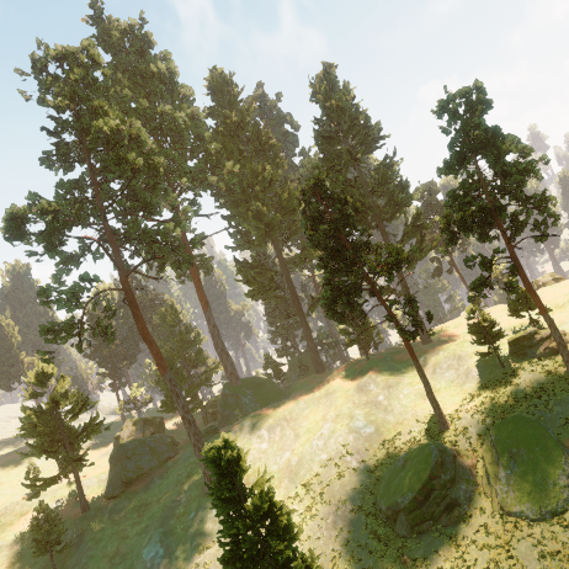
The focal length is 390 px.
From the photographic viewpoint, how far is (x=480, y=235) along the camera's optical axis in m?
32.3

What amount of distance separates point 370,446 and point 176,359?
3627 cm

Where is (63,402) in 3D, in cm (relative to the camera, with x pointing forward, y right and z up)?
(4231, -2346, -1240)

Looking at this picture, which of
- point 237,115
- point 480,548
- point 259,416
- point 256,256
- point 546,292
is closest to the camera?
point 480,548

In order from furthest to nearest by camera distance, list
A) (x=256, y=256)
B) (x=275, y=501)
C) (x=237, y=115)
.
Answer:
(x=256, y=256) → (x=237, y=115) → (x=275, y=501)

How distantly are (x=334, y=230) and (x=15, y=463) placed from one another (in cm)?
6955

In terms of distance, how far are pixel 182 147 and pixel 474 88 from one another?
128ft

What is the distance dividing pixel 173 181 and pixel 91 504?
4046cm

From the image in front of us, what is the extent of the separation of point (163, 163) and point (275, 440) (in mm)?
33046

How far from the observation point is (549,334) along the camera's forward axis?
33.8 metres

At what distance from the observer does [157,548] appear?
113ft

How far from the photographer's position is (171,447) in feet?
162

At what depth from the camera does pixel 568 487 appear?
22.8 m

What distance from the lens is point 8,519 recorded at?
4580 centimetres

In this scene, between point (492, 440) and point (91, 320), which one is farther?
point (91, 320)

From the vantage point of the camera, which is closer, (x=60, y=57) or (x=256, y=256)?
(x=60, y=57)

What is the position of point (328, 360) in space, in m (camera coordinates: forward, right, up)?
(66.19, 7.31, -12.52)

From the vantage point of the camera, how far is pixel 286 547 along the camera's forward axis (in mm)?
19036

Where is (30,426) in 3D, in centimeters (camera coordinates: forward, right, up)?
(4053, -2581, -1436)

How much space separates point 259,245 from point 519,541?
4538cm

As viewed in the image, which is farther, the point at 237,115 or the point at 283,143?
the point at 283,143

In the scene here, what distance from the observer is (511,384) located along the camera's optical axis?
32.8 metres

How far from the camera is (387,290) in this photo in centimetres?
5459
